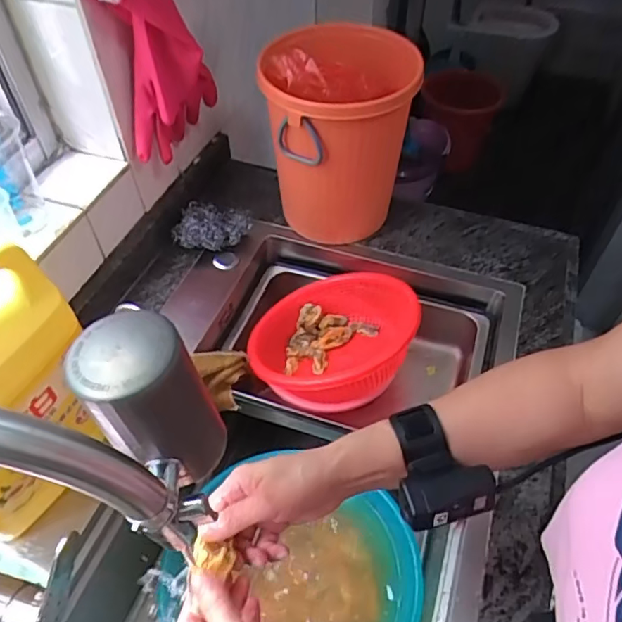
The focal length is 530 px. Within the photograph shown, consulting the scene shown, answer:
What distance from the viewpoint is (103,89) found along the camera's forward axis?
0.618m

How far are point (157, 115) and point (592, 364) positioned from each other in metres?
0.539

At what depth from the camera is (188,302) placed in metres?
0.714

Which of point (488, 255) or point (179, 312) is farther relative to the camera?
point (488, 255)

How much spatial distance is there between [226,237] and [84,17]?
1.008ft

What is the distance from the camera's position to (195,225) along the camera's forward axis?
749mm

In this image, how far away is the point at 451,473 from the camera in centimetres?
39.6

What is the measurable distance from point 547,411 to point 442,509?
112mm

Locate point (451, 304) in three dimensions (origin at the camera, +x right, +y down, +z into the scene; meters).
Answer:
(0.203, -0.010, 0.772)

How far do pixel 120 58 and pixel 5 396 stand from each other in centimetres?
39.5

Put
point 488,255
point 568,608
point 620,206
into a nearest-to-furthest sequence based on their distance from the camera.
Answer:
point 568,608 < point 488,255 < point 620,206

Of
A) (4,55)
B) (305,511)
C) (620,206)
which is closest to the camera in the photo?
(305,511)

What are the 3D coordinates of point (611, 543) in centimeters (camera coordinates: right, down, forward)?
(15.1, 11.7, 26.8)

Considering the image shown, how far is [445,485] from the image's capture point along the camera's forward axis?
39.0cm

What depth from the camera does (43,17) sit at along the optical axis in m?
0.576

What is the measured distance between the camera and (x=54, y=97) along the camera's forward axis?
25.57 inches

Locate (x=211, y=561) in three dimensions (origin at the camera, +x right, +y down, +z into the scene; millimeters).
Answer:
(-73, 185, 394)

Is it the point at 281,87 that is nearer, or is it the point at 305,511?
the point at 305,511

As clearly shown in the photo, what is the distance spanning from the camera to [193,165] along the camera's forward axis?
820mm

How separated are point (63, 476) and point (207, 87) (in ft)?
1.947

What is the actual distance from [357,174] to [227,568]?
501 millimetres

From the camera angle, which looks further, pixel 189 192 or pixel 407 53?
pixel 189 192

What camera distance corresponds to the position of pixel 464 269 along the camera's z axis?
2.532 feet
